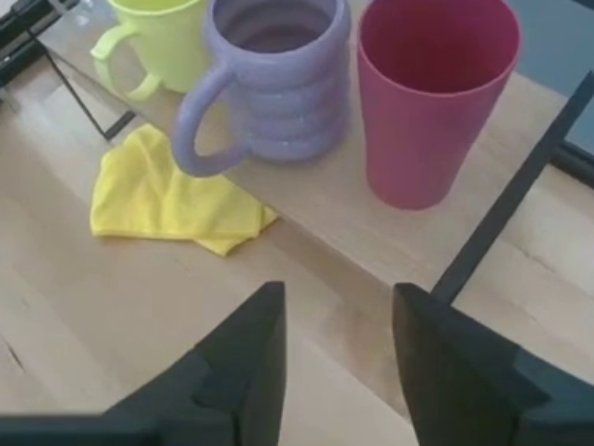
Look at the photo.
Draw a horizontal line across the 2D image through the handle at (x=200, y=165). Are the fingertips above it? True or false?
False.

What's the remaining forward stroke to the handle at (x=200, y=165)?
About 21.6 centimetres.

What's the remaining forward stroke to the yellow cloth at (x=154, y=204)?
About 39.4 centimetres.

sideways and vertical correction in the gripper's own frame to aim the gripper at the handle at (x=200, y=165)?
7.6 centimetres left; 2.2 centimetres down.

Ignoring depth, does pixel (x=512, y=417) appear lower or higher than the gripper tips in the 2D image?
Lower.

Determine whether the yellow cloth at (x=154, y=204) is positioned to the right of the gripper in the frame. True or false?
False.

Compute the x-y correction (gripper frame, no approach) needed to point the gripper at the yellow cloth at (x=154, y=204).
16.2 centimetres left; 10.7 centimetres down.

